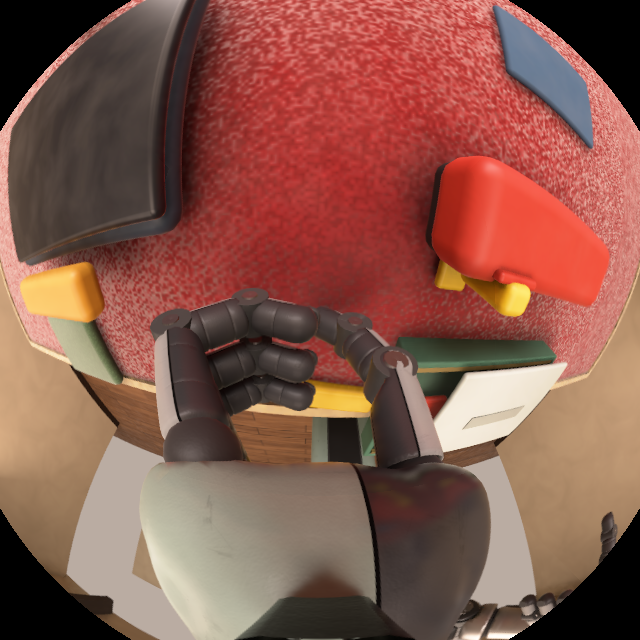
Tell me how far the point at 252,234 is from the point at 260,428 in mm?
1874

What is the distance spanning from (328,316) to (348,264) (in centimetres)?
3.5

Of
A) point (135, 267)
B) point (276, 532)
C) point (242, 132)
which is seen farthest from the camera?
point (135, 267)

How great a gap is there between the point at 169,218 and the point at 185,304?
7.7 centimetres

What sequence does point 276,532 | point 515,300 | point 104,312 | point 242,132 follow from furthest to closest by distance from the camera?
point 104,312 → point 242,132 → point 515,300 → point 276,532

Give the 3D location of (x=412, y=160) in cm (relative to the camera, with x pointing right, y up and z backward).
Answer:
(5.1, 8.9, -9.5)

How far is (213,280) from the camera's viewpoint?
0.136 metres

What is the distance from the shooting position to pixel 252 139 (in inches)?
3.53

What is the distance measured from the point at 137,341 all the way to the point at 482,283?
0.885 ft

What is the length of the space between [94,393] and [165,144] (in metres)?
3.364

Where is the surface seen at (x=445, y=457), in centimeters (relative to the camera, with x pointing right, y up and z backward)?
(166.7, -182.6, -225.2)

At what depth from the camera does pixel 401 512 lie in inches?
0.92

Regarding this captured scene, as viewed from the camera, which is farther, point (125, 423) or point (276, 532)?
point (125, 423)

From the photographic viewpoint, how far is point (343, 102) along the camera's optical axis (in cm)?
7.8

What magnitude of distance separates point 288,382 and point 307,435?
185.7 centimetres

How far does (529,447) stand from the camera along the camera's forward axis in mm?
1549

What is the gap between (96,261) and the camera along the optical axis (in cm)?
12.1

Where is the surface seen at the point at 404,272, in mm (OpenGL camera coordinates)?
(54, 30, -133)

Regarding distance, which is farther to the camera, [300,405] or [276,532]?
[300,405]

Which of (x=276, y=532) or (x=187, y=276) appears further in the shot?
(x=187, y=276)

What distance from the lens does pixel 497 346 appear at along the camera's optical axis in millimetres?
153

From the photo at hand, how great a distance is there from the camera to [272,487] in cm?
2.8

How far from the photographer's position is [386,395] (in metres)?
0.077
